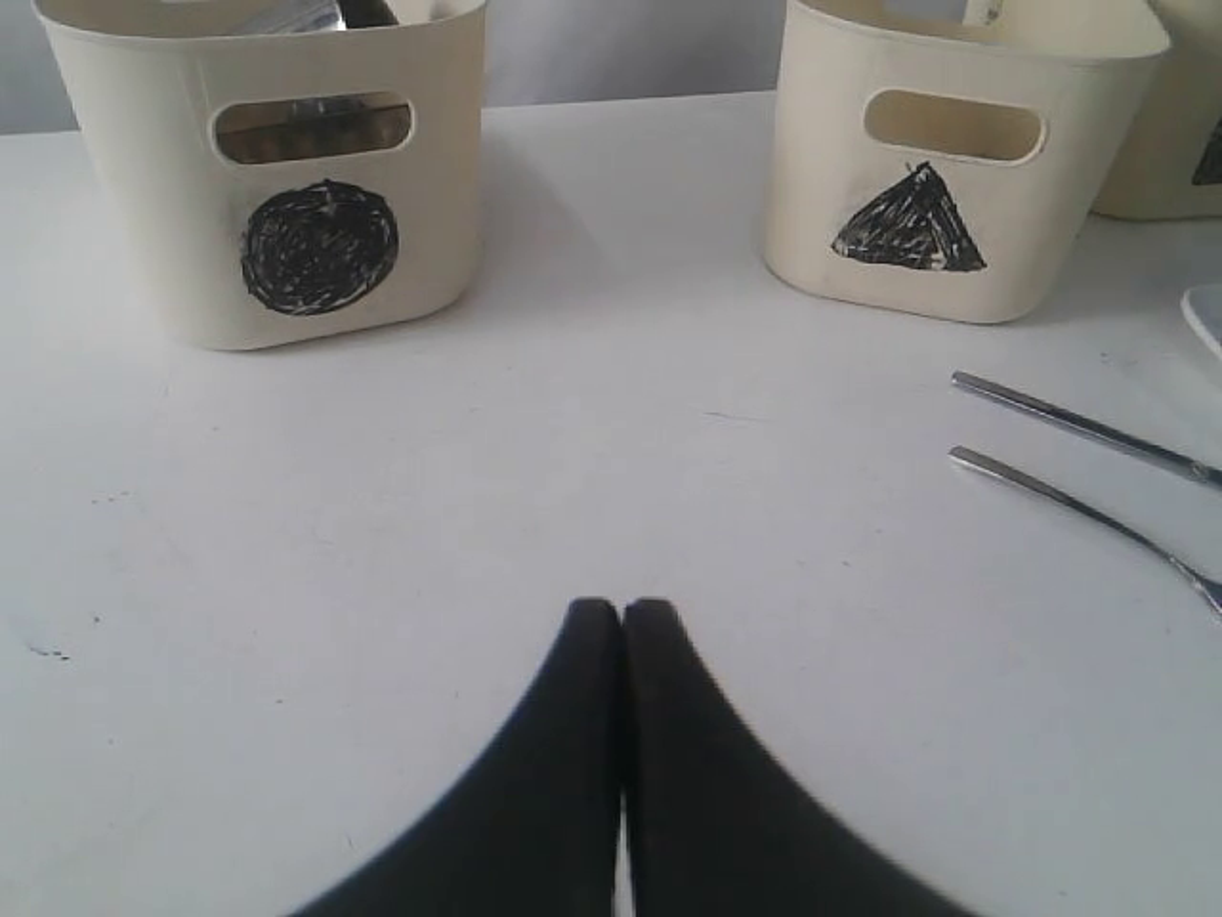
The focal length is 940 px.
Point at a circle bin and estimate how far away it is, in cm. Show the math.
Pixel: (270, 170)
Edges: (104, 175), (478, 175)
Size in the image = 478 - 104 = 374 px
Physical size ≈ 14.9 cm
Distance = focal length * physical size / size in the image = 940 * 14.9 / 374 = 37.4 cm
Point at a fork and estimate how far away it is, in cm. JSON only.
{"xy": [1089, 511], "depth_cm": 38.2}
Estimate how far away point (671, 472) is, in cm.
38.1
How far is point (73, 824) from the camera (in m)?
0.246
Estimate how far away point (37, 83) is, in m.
0.644
